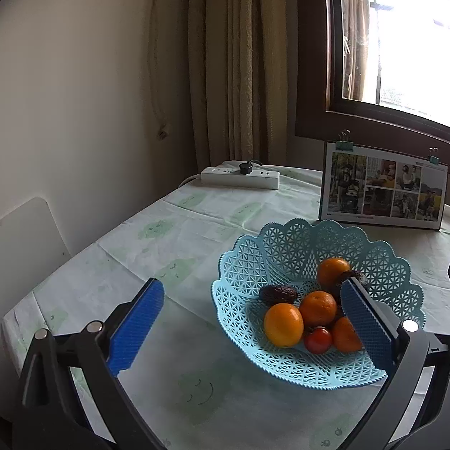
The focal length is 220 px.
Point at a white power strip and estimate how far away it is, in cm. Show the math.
Pixel: (217, 176)
Opposite edges: (201, 173), (279, 179)
Apparent size = √((279 - 201)² + (179 - 173)²) = 78 px
Real size ≈ 18.9 cm
Distance = focal length × real size / apparent size = 220 × 18.9 / 78 = 53.3 cm
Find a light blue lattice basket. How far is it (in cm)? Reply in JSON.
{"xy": [285, 254], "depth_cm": 28.0}
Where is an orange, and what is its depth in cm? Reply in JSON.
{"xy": [283, 324], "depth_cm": 17.8}
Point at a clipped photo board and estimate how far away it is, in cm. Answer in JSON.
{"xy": [371, 186], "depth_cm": 36.1}
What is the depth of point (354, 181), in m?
0.36
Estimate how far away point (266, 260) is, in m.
0.27
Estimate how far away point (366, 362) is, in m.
0.14
